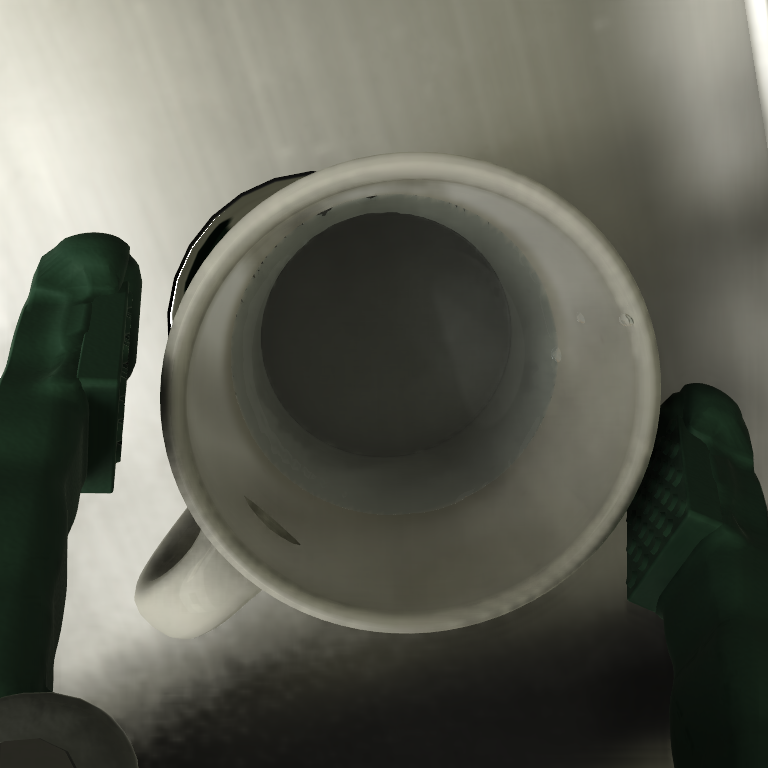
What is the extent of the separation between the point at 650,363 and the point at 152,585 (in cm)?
9.8

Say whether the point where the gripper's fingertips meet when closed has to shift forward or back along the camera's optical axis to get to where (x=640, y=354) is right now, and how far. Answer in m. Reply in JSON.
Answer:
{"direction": "back", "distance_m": 0.027}

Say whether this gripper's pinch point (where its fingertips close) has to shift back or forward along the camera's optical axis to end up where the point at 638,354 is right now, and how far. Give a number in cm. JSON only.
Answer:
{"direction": "back", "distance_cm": 2.7}

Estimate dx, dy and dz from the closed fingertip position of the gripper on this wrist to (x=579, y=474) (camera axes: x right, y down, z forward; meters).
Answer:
(0.033, 0.019, -0.009)

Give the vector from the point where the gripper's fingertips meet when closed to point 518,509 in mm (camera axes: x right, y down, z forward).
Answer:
(24, 28, 2)

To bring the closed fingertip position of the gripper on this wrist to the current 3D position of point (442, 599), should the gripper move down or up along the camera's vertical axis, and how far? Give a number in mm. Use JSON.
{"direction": "down", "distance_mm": 40}

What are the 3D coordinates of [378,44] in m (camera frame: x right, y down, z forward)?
(-0.001, -0.091, 0.183)

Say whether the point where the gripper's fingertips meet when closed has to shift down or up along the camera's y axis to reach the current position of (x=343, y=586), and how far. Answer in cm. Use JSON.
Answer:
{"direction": "down", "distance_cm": 3.8}

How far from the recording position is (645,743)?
24.2 centimetres

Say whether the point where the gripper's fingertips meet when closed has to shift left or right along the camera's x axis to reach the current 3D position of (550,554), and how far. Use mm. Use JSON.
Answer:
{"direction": "right", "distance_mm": 26}

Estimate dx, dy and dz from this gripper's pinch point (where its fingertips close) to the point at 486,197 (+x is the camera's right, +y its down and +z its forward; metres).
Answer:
(0.013, -0.028, -0.025)

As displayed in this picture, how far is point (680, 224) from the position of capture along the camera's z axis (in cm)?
19.9

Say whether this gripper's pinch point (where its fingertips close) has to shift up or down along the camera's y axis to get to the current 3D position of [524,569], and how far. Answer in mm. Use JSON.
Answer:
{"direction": "down", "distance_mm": 35}

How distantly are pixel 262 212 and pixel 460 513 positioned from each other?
0.265ft

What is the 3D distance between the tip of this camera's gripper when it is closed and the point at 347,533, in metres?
0.036

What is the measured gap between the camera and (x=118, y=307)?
10.9 centimetres

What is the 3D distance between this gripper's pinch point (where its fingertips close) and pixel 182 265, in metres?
0.088

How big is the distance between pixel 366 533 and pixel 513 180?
0.079 meters

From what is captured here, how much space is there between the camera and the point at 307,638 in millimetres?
224

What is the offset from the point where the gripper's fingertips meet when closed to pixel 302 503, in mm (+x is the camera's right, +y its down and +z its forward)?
(-21, 28, 9)
